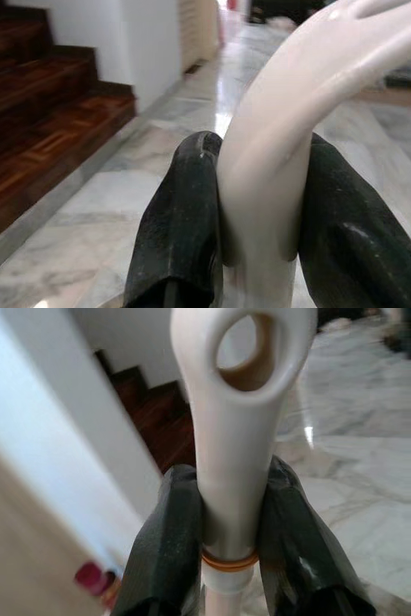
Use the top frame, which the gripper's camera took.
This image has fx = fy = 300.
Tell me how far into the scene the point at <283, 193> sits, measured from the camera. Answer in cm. ~6.2 centimetres
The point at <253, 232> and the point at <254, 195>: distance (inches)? ~0.4 inches
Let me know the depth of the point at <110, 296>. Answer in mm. ~854 millimetres
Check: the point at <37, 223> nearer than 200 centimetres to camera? yes
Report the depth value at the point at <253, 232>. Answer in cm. ~6.7 centimetres
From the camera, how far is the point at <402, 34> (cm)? ~8.4 centimetres
